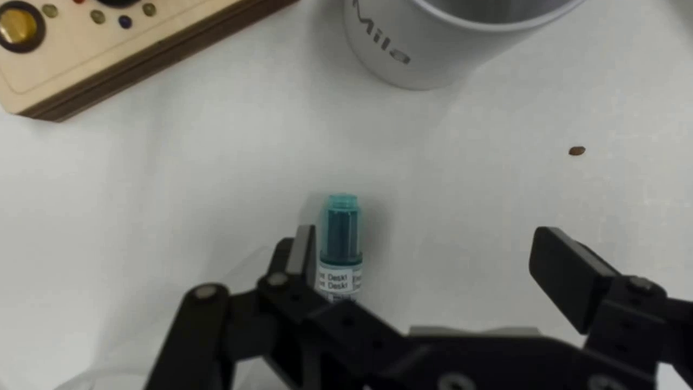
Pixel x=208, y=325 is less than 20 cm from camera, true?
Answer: Yes.
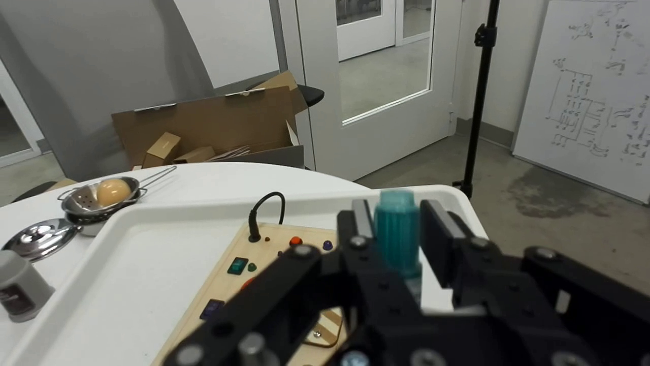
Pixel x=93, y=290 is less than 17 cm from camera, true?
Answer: No.
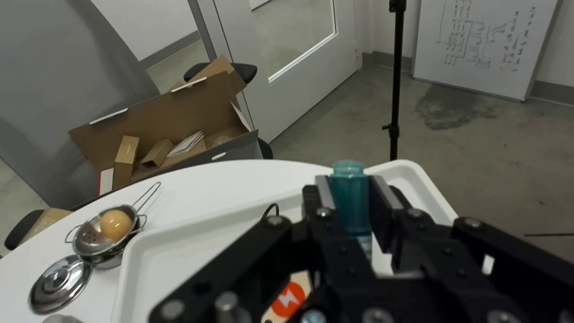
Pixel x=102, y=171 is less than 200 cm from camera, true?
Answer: Yes.
